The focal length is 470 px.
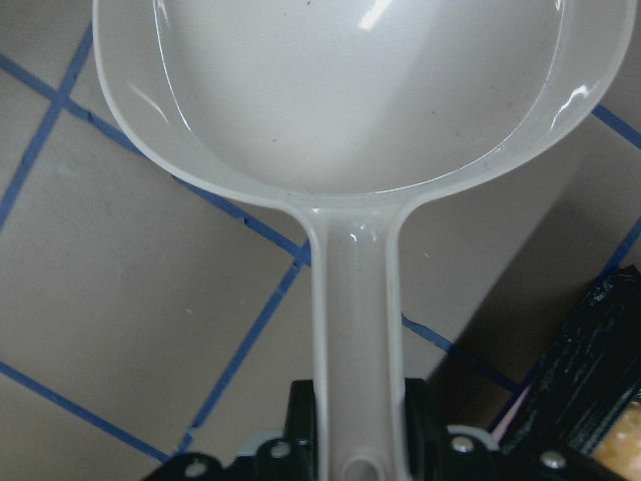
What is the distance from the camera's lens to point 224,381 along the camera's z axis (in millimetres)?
433

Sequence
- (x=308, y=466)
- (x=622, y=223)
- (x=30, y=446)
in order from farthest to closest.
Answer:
(x=30, y=446)
(x=622, y=223)
(x=308, y=466)

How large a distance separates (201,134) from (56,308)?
0.293 meters

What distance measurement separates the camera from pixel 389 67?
0.746ft

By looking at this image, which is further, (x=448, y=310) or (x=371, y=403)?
(x=448, y=310)

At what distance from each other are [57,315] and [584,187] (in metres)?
0.482

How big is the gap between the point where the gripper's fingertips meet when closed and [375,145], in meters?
0.122

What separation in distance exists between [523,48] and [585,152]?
222 mm

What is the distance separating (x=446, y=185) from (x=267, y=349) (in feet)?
0.974

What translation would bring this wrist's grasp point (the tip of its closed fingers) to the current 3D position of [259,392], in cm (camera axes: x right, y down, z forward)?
(-7.0, 8.4, 27.3)

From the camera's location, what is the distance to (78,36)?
0.388 m

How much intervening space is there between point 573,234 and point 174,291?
0.355 metres

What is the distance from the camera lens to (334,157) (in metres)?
0.226

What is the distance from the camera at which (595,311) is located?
0.402 meters

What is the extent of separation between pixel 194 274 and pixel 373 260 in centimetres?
29.4

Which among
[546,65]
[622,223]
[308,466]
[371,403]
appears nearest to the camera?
[308,466]

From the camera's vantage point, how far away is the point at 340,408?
0.143 meters

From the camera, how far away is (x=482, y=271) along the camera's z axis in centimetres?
41.1

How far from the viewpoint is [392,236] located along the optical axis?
0.156 m

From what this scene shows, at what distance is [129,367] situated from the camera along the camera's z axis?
1.420 feet

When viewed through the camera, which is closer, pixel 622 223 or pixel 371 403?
pixel 371 403

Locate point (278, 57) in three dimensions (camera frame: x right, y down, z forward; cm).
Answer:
(-2.2, -9.1, 23.1)

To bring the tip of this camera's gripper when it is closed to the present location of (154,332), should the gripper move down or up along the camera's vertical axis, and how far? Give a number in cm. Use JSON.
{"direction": "down", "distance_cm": 2.6}

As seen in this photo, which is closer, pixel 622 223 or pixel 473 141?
pixel 473 141

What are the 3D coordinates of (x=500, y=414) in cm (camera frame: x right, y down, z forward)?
(16.4, 16.1, 43.1)

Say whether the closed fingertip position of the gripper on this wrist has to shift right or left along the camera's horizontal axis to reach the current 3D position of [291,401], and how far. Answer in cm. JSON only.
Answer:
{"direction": "left", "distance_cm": 2.1}

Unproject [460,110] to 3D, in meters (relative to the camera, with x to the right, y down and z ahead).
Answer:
(0.065, -0.061, 0.220)
